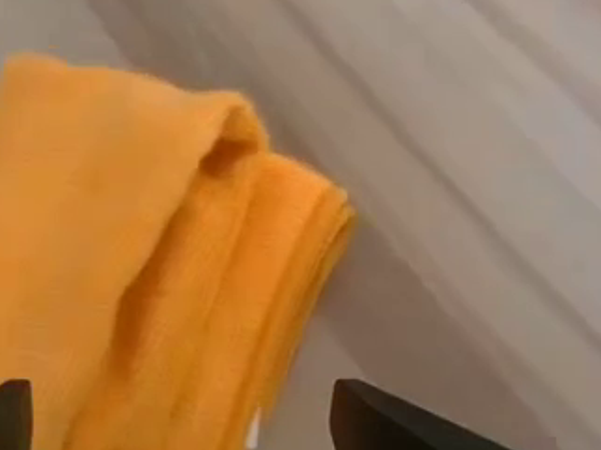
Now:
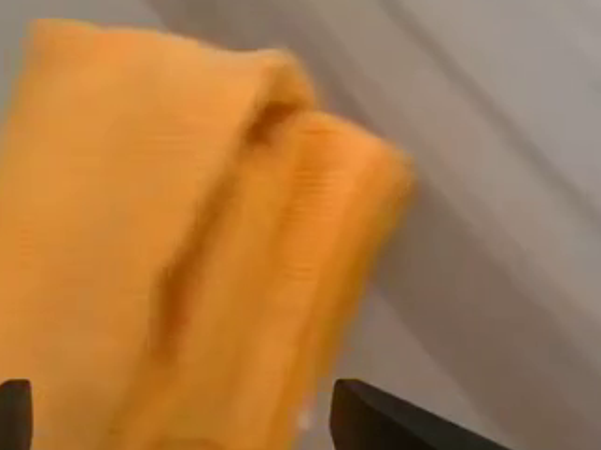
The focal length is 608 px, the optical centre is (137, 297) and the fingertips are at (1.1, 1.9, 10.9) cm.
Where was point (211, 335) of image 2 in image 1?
[166, 352]
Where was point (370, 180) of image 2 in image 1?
[316, 214]
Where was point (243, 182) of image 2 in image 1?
[200, 209]
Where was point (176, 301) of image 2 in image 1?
[132, 321]
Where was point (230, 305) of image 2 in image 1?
[184, 324]
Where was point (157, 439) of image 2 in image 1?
out of view
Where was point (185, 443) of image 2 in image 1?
out of view
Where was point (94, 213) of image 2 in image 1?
[58, 234]
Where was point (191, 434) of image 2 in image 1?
[142, 449]
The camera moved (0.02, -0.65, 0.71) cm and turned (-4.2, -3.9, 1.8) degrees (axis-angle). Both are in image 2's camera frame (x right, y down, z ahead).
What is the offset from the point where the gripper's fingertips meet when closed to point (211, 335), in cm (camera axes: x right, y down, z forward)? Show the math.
In image 1: (166, 352)
Lens distortion: small
Corrected for the turn = (166, 352) rotated by (4.2, 3.9, -1.8) degrees = (209, 306)
Shift in y = 306 − 335 = -29 px
Pixels from centre = 306 − 297 = 9 px
Depth = (focal length × move down − pixels from centre × move ahead) ÷ shift = (608 × (-0.65) − 9 × 0.71) ÷ (-29) = (-395.2 − 6.39) ÷ (-29) = -401.59 ÷ (-29) = 13.8 cm
Right of the camera = (x − centre x) × depth ÷ focal length = (211 − 137) × 13.8 ÷ 608 = 1.7 cm
Down from the camera = (y − centre y) × depth ÷ focal length = (335 − 297) × 13.8 ÷ 608 = 0.9 cm
From the fingertips = (right, down, depth) − fingertips = (1.7, 0.9, 13.8) − (1.1, 1.9, 10.9) = (0.6, -1.0, 2.9) cm
Would closing now pinch that exact spot? no
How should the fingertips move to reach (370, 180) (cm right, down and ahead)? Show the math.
In image 1: (316, 214)
Lens distortion: small
Corrected for the turn = (316, 214) rotated by (4.2, 3.9, -1.8) degrees = (361, 159)
Shift in y = 159 − 180 = -21 px
Pixels from centre = 159 − 297 = -138 px
Depth = (focal length × move down − pixels from centre × move ahead) ÷ shift = (608 × (-0.65) − (-138) × 0.71) ÷ (-21) = (-395.2 − (-97.98)) ÷ (-21) = -297.22 ÷ (-21) = 14.2 cm
Right of the camera = (x − centre x) × depth ÷ focal length = (370 − 137) × 14.2 ÷ 608 = 5.4 cm
Down from the camera = (y − centre y) × depth ÷ focal length = (180 − 297) × 14.2 ÷ 608 = -2.7 cm
From the fingertips = (right, down, depth) − fingertips = (5.4, -2.7, 14.2) − (1.1, 1.9, 10.9) = (4.3, -4.6, 3.3) cm
Would closing now pinch that exact spot? no
